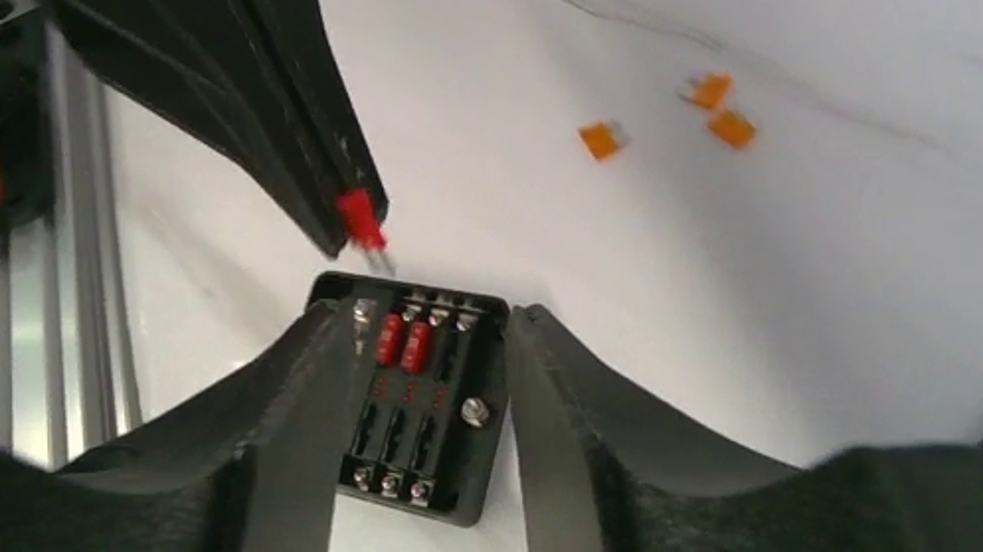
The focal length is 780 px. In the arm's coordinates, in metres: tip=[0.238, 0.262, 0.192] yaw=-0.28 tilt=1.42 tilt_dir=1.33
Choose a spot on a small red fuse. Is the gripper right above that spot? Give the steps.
Small red fuse: pixel (420, 333)
Going straight down, the gripper lands at: (546, 505)
Offset right in the image ≈ -0.042 m
Offset up in the image ≈ 0.063 m
Image right, in the arm's axes = (cos(yaw), sin(yaw)) = (cos(-0.28), sin(-0.28)) = (0.961, -0.276)
Image up, in the arm's axes = (-sin(yaw), cos(yaw)) = (0.276, 0.961)
Move = offset right × image right + offset up × image up = -0.042 × (0.961, -0.276) + 0.063 × (0.276, 0.961) = (-0.023, 0.072) m
Goal = tip + move = (0.238, 0.262) + (-0.023, 0.072) = (0.215, 0.334) m
Distance to move = √((-0.023)² + 0.072²) = 0.076 m
Lined up (within 0.02 m)? 0.076 ≥ 0.02, so no
